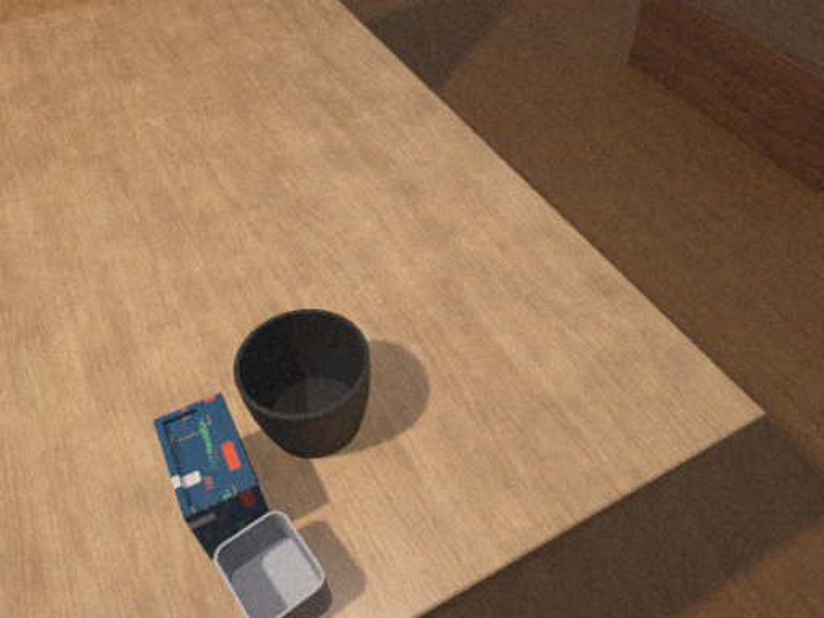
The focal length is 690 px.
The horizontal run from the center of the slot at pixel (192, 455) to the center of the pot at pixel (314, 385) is 103 millimetres.
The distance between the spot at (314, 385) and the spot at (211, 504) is 164 millimetres.
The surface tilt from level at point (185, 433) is 0°.
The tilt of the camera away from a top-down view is 40°.
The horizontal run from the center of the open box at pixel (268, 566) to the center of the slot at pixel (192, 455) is 87 millimetres.
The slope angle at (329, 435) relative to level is 82°.
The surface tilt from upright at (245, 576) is 89°.
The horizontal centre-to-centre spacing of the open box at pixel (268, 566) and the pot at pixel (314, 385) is 143 millimetres.
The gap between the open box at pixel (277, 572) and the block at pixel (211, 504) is 7 millimetres.
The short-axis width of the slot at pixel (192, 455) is 26 millimetres.
